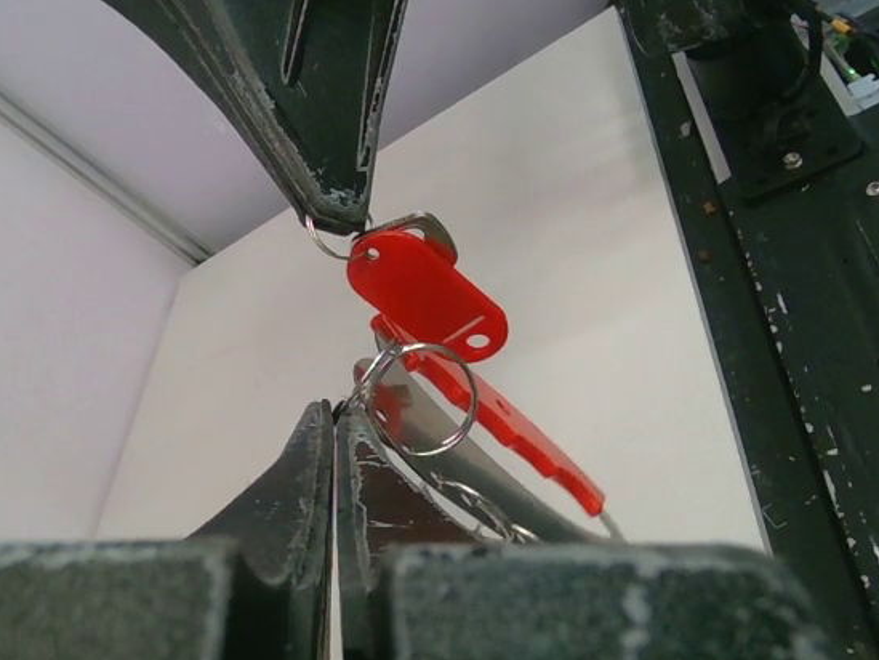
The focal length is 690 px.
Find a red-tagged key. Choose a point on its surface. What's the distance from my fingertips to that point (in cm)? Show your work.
Where the fingertips would meet: pixel (337, 418), depth ≈ 14.9 cm
Red-tagged key: pixel (404, 277), depth ≈ 16.4 cm
Forward = object depth − fingertip depth = 16.4 − 14.9 = 1.5 cm
Right of the fingertips ≈ 1.6 cm
Down from the fingertips ≈ -3.1 cm
Distance = √(forward² + right² + down²) = √(1.5² + 1.6² + (-3.1)²) = 3.8 cm
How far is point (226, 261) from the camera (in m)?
1.002
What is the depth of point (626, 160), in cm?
56.2
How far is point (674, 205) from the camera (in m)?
0.511
